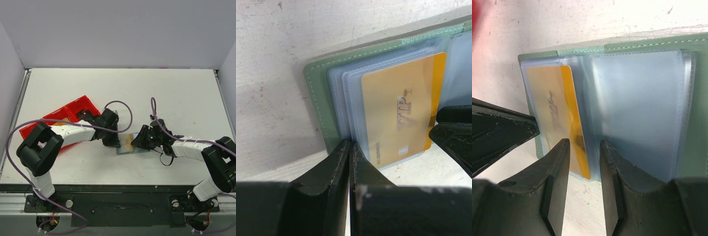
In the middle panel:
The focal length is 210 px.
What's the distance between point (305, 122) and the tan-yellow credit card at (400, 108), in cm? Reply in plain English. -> The distance separating point (305, 122) and the tan-yellow credit card at (400, 108) is roughly 6.2 cm.
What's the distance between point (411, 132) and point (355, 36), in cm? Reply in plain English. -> The distance separating point (411, 132) and point (355, 36) is roughly 7.9 cm.
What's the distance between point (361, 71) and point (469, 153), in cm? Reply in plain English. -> The distance separating point (361, 71) and point (469, 153) is roughly 9.0 cm.
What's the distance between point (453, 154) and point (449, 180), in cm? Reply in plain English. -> The distance separating point (453, 154) and point (449, 180) is roughly 13.4 cm.
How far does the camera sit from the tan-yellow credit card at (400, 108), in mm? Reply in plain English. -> The tan-yellow credit card at (400, 108) appears at a camera distance of 140 mm.
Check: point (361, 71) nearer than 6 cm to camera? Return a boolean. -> false
